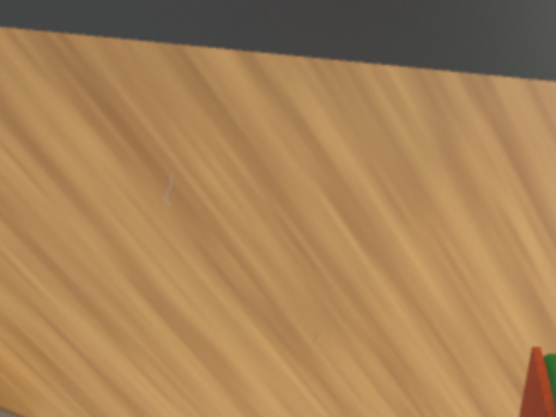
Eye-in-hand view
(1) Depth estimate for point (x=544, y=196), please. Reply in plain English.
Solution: Roughly 28 cm.
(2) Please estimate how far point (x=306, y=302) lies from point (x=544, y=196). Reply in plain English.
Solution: roughly 8 cm
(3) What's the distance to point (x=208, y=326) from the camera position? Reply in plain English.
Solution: 32 cm from the camera.
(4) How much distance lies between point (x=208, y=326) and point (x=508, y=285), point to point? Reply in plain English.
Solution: Just about 9 cm.
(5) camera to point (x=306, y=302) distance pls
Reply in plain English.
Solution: Depth: 31 cm.
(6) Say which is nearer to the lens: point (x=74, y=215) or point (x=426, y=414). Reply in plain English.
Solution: Point (x=74, y=215) is closer to the camera.
